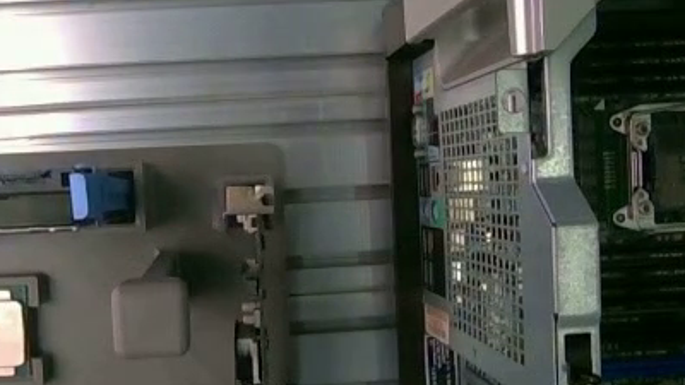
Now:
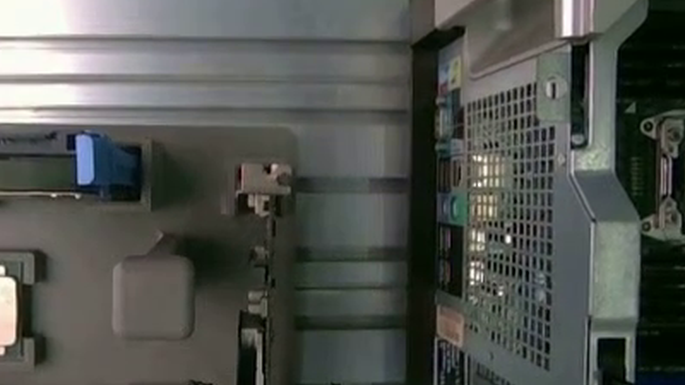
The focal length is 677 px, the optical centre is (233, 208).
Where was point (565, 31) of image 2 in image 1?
[520, 49]
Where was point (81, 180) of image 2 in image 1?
[76, 215]
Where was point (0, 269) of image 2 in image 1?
[6, 294]
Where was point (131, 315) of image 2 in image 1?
[130, 336]
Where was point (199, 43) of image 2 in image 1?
[184, 66]
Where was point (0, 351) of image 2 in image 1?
[10, 372]
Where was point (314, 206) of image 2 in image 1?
[303, 215]
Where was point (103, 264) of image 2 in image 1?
[103, 280]
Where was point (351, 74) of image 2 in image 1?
[331, 87]
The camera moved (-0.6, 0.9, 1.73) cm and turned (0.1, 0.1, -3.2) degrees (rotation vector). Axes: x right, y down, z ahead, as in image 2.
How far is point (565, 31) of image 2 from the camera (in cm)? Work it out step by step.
Same point in image 1: (520, 49)
Lens distortion: small
With the camera's turn undone = (520, 49) rotated by (-0.1, -0.1, 3.2) degrees = (527, 67)
Parallax in x = 527 - 565 = -38 px
Pixels from centre = 527 - 233 = 294 px
Depth = (focal length · move right - pixels from centre · move ahead) / parallax = (677 · (-0.6) - 294 · 1.73) / (-38) = (-406.2 - 508.62) / (-38) = -914.82 / (-38) = 24.1 cm
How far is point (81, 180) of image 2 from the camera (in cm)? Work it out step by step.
Same point in image 1: (76, 215)
Lens distortion: small
With the camera's turn undone = (76, 215) rotated by (-0.1, -0.1, 3.2) degrees = (75, 207)
Parallax in y = 207 - 180 = 27 px
Pixels from centre = 207 - 208 = -1 px
Depth = (focal length · move down - pixels from centre · move ahead) / parallax = (677 · 0.9 - (-1) · 1.73) / 27 = (609.3 - (-1.73)) / 27 = 611.03 / 27 = 22.6 cm
